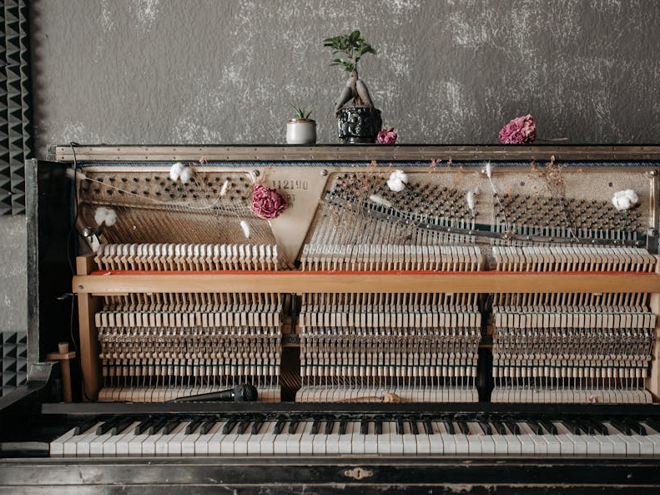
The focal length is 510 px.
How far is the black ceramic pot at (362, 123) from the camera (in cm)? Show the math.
Edge pixels: (337, 125), (382, 125)
True span ≈ 23.5 cm
Span in pixels = 382 − 337 = 45 px
Depth = focal length × true span / span in pixels = 510 × 23.5 / 45 = 266.3 cm
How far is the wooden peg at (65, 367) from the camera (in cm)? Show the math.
Edge pixels: (67, 342), (63, 401)
True span ≈ 28.8 cm
Span in pixels = √((67 − 63)² + (401 − 342)²) = 59 px
Depth = focal length × true span / span in pixels = 510 × 28.8 / 59 = 248.9 cm
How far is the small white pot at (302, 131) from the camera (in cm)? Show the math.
Edge pixels: (285, 131), (316, 131)
True span ≈ 16.3 cm
Span in pixels = 316 − 285 = 31 px
Depth = focal length × true span / span in pixels = 510 × 16.3 / 31 = 268.2 cm
